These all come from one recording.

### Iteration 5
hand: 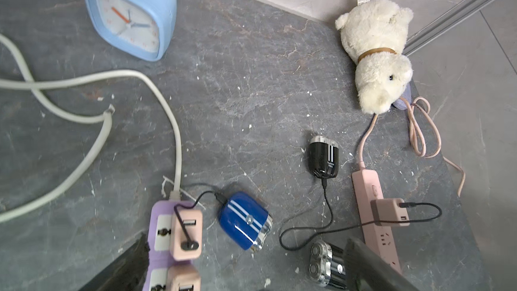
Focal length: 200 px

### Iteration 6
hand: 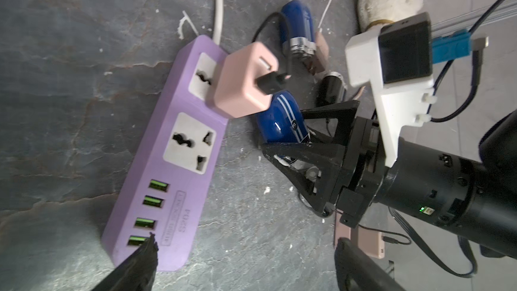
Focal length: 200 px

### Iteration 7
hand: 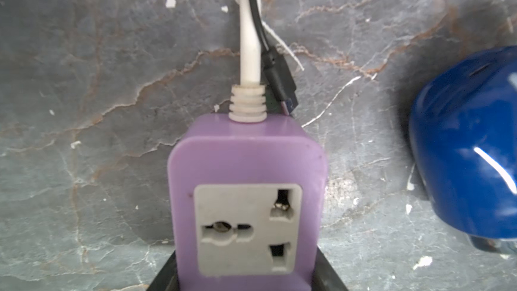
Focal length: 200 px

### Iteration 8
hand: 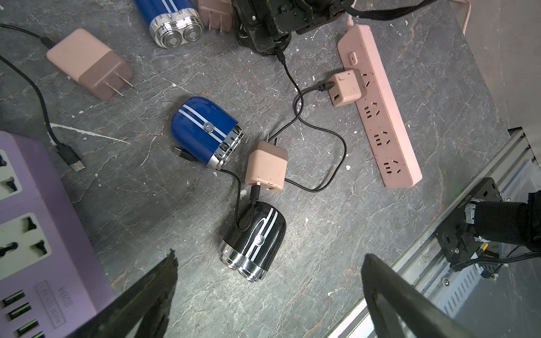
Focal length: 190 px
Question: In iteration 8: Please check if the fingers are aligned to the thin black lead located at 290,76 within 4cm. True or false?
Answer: False.

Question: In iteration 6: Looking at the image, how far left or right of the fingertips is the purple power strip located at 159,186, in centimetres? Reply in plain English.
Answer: About 5.7cm to the left, I think.

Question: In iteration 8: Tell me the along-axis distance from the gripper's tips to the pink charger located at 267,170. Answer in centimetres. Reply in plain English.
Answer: Roughly 11.3cm ahead of the tips.

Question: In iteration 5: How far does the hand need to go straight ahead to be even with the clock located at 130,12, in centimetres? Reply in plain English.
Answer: About 22.4cm.

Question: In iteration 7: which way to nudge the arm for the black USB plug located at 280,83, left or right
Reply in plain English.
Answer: Right, that's it.

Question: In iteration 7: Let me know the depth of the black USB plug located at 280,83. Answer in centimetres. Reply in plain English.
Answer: Estimated at 7.6cm.

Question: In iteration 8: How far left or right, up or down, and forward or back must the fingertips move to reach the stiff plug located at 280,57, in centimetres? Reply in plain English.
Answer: Estimate: 1.5cm to the right, 9.1cm up and 21.3cm forward.

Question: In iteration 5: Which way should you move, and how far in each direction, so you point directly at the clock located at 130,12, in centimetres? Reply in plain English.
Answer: Approximately 14.3cm to the left and 10.8cm up.

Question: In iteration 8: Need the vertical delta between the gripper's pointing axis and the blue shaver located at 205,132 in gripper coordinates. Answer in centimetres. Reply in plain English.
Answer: 2.7cm up in the tool frame.

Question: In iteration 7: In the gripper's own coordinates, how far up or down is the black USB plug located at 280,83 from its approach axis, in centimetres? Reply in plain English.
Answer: The black USB plug located at 280,83 is 7.2cm up.

